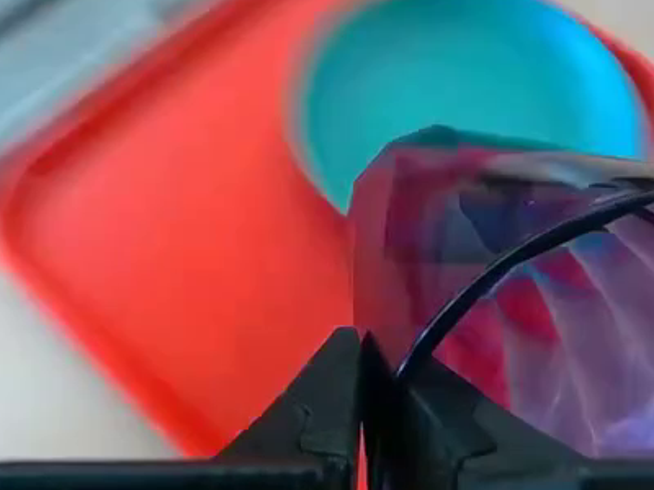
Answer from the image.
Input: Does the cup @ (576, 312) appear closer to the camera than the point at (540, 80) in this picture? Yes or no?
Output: yes
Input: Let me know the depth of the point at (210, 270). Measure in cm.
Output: about 38.0 centimetres
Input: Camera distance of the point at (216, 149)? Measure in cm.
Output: about 41.8 centimetres
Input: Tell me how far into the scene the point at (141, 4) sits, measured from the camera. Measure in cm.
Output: about 169.4 centimetres
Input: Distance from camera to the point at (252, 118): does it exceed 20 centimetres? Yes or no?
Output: yes
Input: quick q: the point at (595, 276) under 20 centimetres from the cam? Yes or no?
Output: yes
